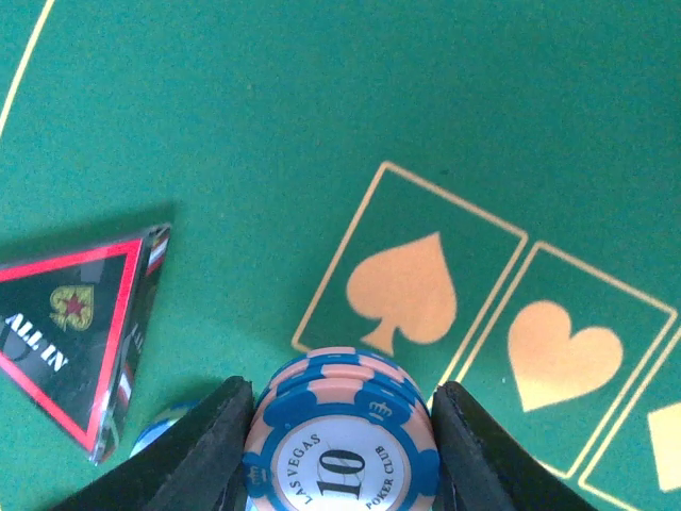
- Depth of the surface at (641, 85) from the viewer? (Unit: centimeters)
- 10.1 centimeters
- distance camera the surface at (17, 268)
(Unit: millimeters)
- 105 millimeters
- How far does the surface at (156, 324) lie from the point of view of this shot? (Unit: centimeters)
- 11.6 centimeters
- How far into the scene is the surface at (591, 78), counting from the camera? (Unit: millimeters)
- 101 millimeters
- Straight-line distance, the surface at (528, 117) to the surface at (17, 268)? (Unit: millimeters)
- 135 millimeters
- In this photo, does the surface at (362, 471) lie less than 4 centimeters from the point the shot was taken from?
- no
